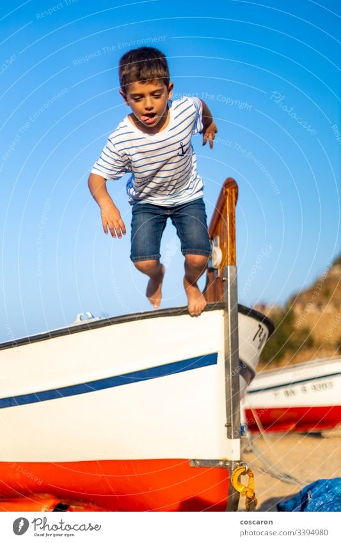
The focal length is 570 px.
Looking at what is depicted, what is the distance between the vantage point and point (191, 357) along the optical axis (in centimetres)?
285

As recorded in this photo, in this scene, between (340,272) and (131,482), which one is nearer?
(131,482)

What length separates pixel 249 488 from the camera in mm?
2664

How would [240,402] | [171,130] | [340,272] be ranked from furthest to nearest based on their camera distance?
[340,272], [240,402], [171,130]

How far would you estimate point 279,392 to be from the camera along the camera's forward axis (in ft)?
20.1

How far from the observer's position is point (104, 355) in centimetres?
293

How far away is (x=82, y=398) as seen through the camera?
117 inches

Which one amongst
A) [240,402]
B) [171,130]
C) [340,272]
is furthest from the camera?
[340,272]

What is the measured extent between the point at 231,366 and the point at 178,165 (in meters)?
1.04

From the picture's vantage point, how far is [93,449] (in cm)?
303

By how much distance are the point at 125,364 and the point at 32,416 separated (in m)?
0.65

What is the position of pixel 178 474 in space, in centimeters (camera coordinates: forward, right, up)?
(290, 4, -104)

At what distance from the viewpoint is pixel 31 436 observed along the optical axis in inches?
124

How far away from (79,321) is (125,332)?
11.7 inches

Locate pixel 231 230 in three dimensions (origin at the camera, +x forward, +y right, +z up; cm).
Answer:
(282, 30, 20)

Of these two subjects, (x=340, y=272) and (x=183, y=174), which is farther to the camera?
(x=340, y=272)

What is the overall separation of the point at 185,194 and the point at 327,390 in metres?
4.01

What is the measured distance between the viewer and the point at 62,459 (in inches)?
123

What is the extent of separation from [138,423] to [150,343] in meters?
0.43

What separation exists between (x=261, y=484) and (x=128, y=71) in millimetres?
3058

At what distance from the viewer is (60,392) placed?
9.86ft

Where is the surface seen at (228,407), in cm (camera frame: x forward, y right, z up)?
(284, 29, -68)
